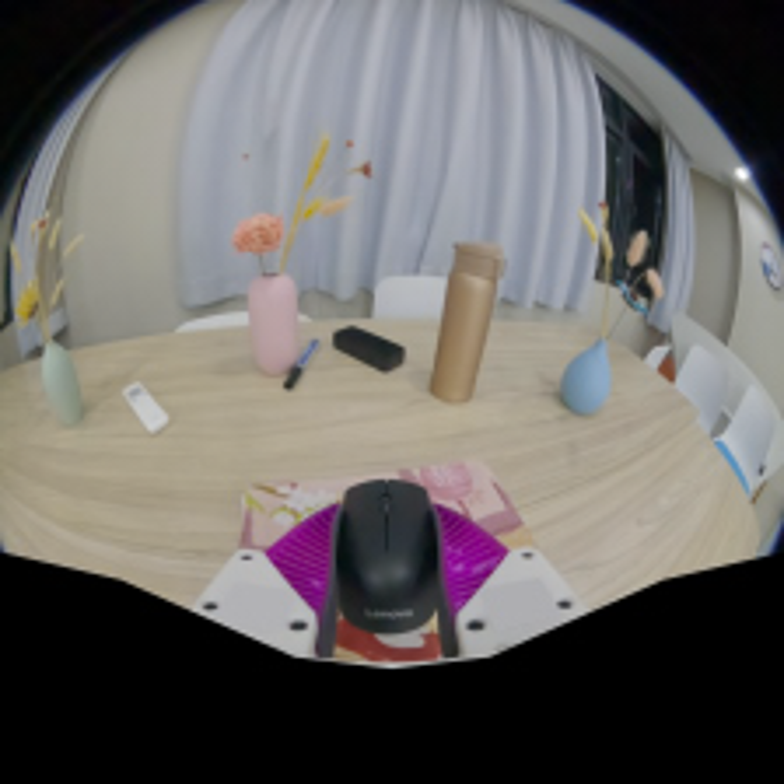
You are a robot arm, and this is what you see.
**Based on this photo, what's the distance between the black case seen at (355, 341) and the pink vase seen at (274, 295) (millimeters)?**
Around 163 mm, point to point.

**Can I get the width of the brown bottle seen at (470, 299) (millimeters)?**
Probably around 52 mm.

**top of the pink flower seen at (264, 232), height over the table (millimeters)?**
Its top is 230 mm up.

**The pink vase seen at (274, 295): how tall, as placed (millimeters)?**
It stands 144 mm high.

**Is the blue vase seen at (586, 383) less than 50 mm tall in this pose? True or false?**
False

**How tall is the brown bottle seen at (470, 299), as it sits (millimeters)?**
I'd say 210 mm.

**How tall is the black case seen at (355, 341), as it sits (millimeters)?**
I'd say 35 mm.

